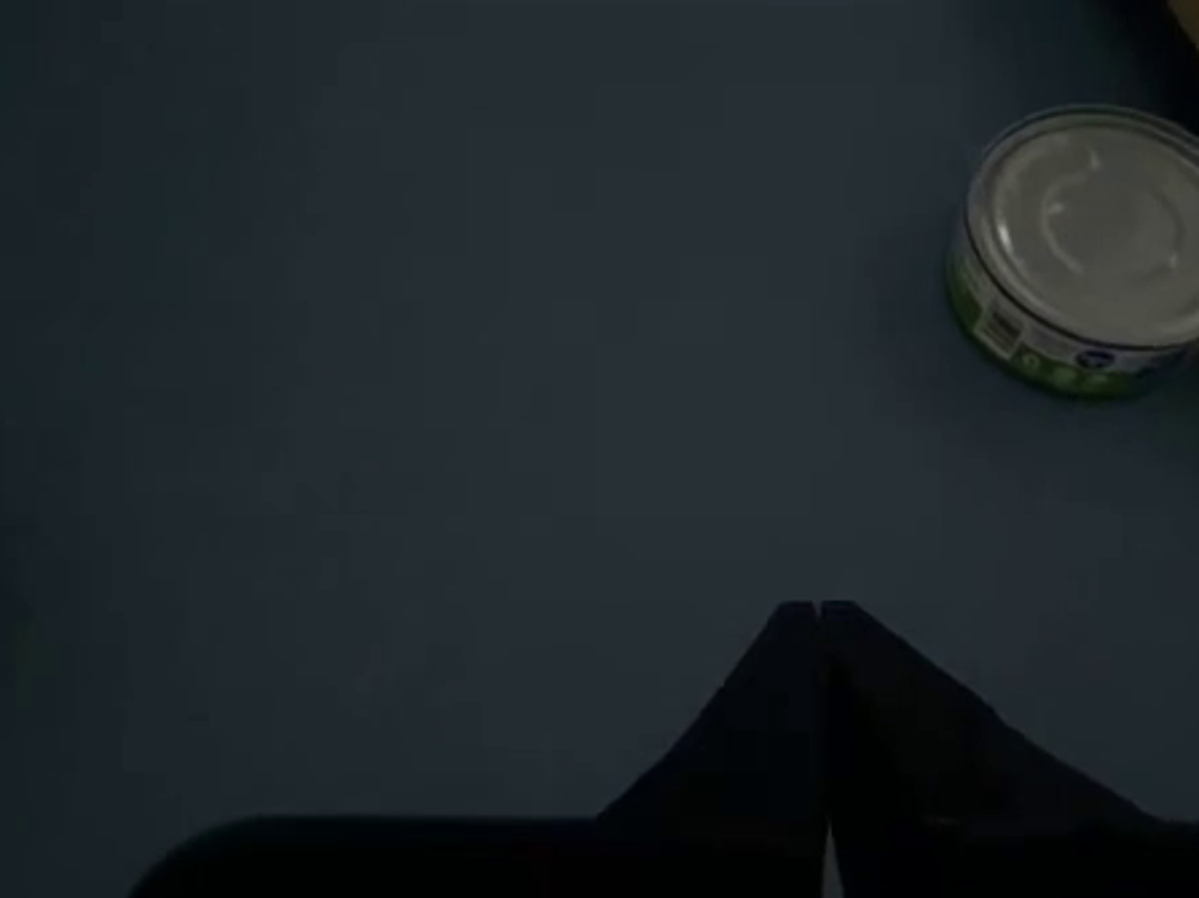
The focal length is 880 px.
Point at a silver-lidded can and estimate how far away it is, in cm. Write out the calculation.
Pixel: (1109, 247)
Edges: (1062, 392), (1153, 117)
Apparent size = sqrt((1153 - 1062)^2 + (392 - 117)^2) = 290 px
Actual size: about 8.6 cm
Distance = focal length * actual size / apparent size = 880 * 8.6 / 290 = 26.1 cm
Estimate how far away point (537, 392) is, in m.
0.265
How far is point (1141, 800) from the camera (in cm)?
22.1
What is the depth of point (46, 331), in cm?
27.3
